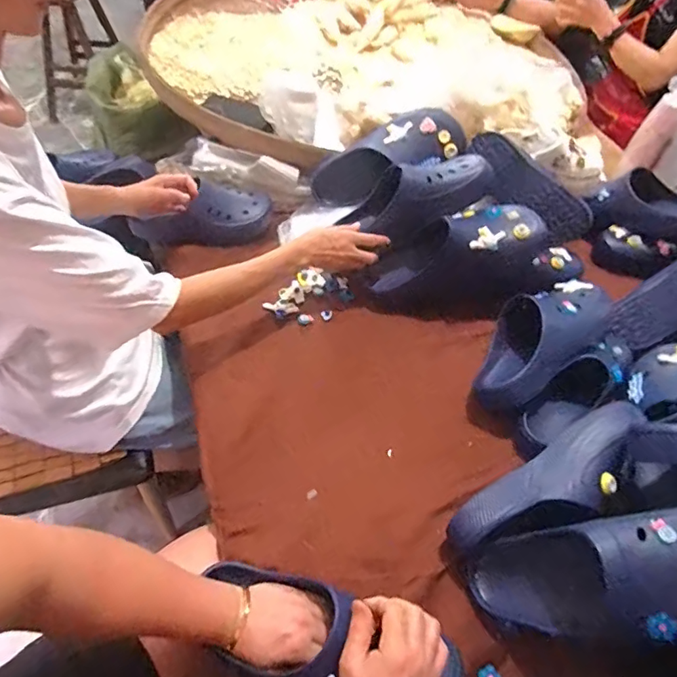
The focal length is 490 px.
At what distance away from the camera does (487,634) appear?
0.538 meters

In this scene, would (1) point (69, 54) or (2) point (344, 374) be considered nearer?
(2) point (344, 374)

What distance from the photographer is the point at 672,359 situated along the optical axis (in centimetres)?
71.8

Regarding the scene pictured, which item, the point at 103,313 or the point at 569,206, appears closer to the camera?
the point at 103,313

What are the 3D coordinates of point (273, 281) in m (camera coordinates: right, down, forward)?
(-0.100, -0.087, 0.753)

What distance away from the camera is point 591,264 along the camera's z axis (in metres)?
0.998

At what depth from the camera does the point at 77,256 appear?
560 mm

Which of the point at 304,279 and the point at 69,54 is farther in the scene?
the point at 69,54

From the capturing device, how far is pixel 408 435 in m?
0.716

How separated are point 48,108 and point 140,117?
103.9 cm

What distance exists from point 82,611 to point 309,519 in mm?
309

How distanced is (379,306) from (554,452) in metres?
0.370

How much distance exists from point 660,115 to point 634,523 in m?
0.827

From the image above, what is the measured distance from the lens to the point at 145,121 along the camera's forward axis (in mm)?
1653

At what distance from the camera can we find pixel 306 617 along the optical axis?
1.633 feet

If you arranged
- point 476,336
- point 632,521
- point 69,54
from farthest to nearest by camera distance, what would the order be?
point 69,54 > point 476,336 > point 632,521

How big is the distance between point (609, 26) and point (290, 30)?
0.842 m

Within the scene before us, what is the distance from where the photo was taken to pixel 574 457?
58.6cm

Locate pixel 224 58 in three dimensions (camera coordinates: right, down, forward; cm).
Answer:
(-29.9, -73.5, 129.2)

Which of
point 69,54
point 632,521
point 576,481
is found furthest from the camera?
point 69,54

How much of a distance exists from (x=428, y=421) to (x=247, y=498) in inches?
11.01

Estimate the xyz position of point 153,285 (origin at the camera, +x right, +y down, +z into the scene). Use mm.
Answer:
(-231, -66, 612)

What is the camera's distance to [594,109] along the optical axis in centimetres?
147.9
